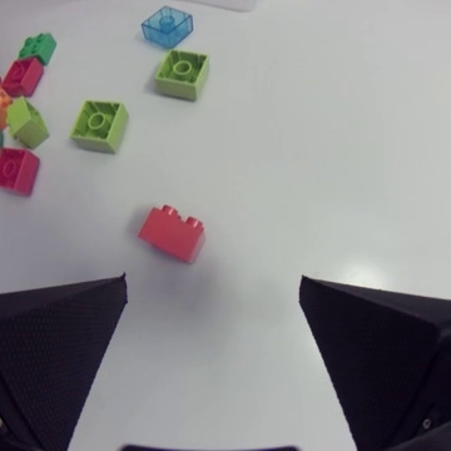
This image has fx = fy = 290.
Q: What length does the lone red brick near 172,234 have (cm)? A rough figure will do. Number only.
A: 3
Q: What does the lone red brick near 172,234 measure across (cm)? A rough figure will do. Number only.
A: 2
